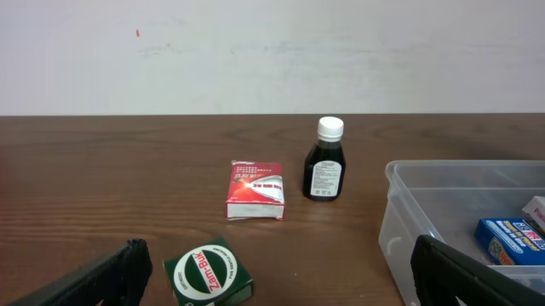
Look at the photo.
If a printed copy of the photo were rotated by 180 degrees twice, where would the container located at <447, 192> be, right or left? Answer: right
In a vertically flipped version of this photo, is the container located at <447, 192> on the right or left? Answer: right
